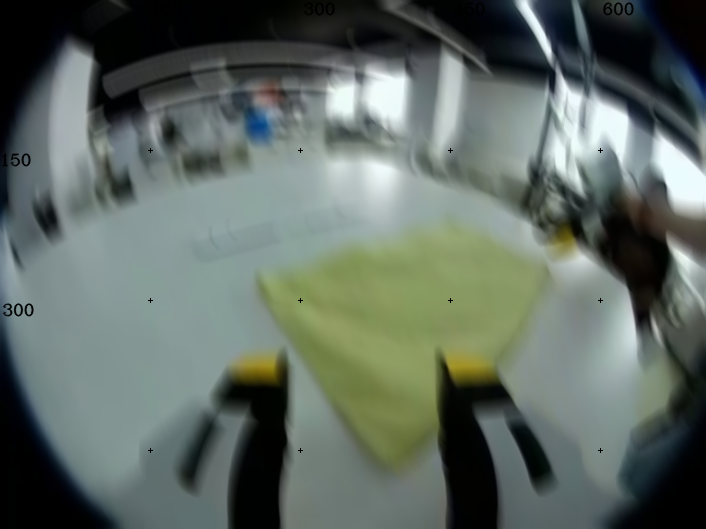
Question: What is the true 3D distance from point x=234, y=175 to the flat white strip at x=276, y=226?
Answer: Around 0.442 m.

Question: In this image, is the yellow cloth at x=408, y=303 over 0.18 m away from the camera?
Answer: Yep.

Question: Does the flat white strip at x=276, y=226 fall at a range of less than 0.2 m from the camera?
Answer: Nope.

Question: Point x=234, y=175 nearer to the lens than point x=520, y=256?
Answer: Nope.

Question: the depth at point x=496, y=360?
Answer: Around 0.171 m.

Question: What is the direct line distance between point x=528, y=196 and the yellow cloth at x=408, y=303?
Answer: Around 0.802 m.

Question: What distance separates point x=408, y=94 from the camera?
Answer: Around 3.958 m.

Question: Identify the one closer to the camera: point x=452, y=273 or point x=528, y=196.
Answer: Point x=452, y=273.

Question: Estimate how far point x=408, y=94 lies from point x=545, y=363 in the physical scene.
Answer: Around 5.261 m.

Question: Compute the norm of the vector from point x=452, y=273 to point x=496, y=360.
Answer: Around 0.129 m.

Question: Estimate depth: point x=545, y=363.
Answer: Around 0.163 m.

